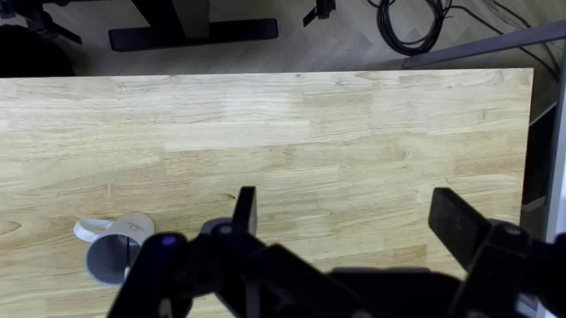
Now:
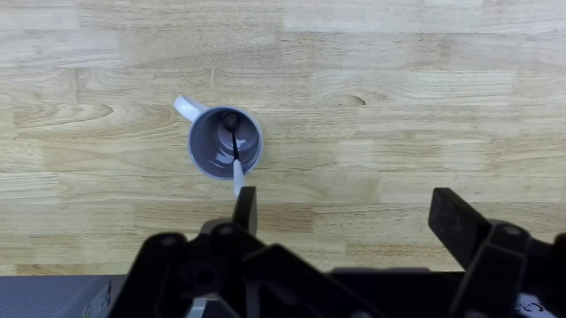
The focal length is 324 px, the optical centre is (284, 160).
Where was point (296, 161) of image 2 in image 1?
hidden
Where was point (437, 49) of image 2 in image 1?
[283, 155]
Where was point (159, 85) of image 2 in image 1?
[62, 201]
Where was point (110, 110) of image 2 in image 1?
[19, 225]
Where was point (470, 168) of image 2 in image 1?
[318, 234]
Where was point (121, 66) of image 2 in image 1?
[27, 189]
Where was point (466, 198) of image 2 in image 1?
[318, 256]
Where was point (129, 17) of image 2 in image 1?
[31, 151]
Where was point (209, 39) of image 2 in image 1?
[104, 163]
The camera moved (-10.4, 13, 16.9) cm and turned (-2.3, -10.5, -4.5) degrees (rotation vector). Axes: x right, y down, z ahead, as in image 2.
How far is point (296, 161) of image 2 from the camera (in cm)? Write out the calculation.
Same point in image 1: hidden, so can't triangulate
Depth by eye ≈ 49.7 cm
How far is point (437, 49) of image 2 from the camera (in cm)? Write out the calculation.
Same point in image 1: (283, 155)
Lens distortion: small
With the camera's turn undone = (283, 155) rotated by (2.3, 10.5, 4.5) degrees = (344, 144)
Disparity in y = 144 − 49 = 95 px
Pixels from centre = 144 − 160 = -16 px
Depth = (focal length × move down − pixels from centre × move ahead) ÷ disparity = (324 × 13 − (-16) × 16.9) ÷ 95 = (4212 − (-270.4)) ÷ 95 = 4482.4 ÷ 95 = 47.2 cm
